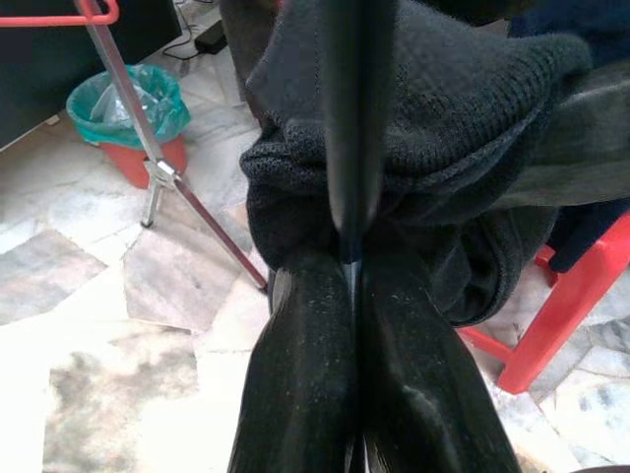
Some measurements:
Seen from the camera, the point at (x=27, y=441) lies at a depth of 0.731 m.
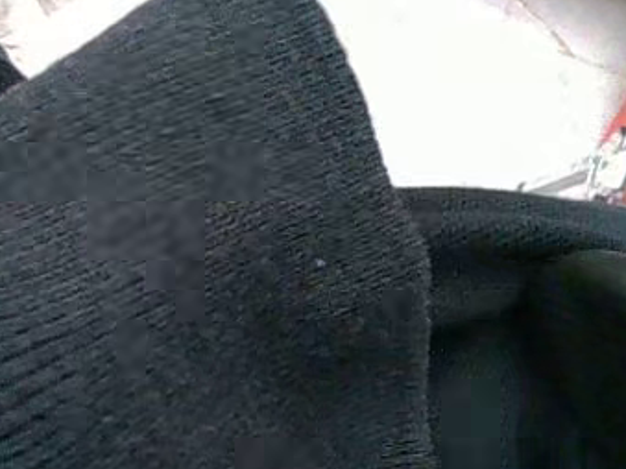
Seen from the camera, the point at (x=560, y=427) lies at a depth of 0.102 m.
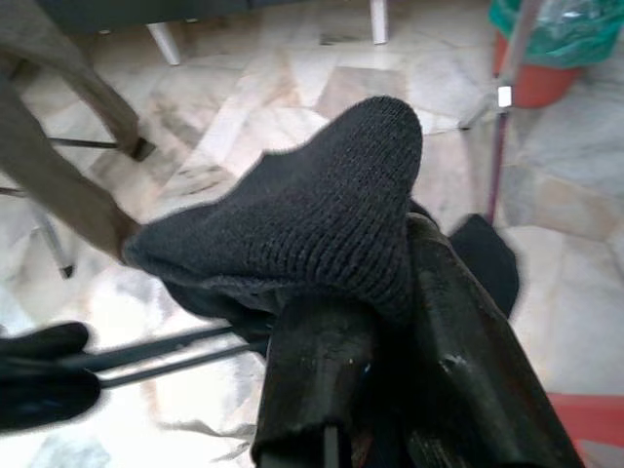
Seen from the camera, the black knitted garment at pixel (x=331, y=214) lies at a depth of 0.060 m.
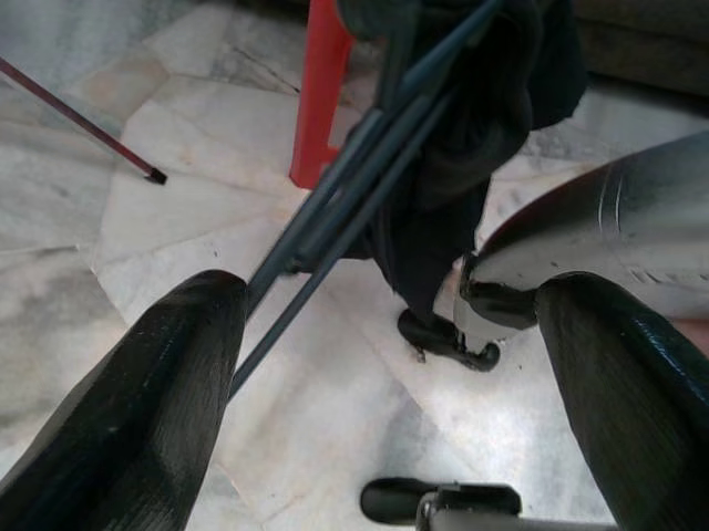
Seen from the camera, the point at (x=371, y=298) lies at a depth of 0.795 m.
